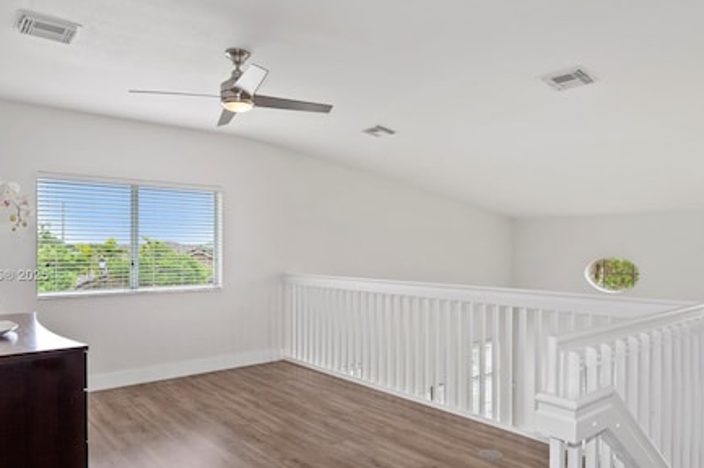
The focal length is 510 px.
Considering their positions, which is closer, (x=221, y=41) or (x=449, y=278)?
(x=221, y=41)

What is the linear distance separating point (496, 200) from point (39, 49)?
6035 millimetres

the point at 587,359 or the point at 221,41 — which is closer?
the point at 587,359

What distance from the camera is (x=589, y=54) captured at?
11.0ft

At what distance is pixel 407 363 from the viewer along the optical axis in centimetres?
435

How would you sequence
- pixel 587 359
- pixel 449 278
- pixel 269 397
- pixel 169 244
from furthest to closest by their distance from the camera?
pixel 449 278, pixel 169 244, pixel 269 397, pixel 587 359

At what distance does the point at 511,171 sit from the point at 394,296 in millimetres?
2650

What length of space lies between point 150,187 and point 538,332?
13.0 ft

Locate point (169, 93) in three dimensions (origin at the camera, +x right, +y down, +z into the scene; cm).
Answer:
(-139, -106, 403)

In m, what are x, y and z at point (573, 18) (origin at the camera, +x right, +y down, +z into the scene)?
(1.23, -1.19, 2.93)

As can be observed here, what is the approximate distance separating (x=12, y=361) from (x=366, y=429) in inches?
93.6

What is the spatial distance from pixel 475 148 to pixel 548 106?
4.46ft

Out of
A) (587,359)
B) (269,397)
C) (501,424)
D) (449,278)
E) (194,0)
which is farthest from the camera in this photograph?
(449,278)

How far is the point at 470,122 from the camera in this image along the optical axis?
15.9 ft

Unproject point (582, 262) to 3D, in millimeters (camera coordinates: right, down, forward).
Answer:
(3505, 445, 7678)

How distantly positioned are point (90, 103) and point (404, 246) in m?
4.29

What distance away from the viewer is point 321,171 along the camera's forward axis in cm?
651

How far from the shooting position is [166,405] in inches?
167

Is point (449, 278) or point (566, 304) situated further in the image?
point (449, 278)

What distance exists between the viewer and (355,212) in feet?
22.4

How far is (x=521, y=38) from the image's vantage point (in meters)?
3.20

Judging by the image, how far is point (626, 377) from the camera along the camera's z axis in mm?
2080

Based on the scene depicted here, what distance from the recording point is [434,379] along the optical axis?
4.10 meters
